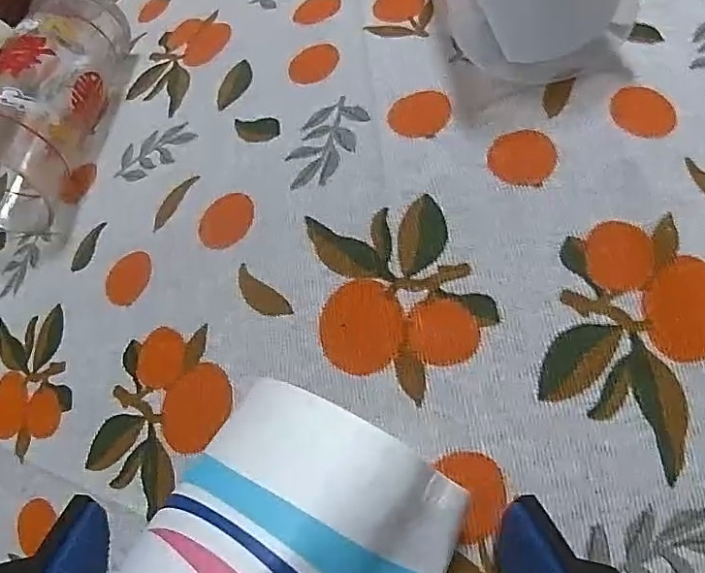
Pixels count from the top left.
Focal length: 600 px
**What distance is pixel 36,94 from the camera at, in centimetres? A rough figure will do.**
20 centimetres

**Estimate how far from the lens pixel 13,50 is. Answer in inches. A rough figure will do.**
8 inches

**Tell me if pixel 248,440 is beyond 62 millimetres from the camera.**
yes

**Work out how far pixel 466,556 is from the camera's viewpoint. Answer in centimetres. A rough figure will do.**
13 centimetres

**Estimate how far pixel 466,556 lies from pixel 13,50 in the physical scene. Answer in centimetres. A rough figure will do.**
25 centimetres

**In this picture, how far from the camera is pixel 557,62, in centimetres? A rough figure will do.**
17 centimetres

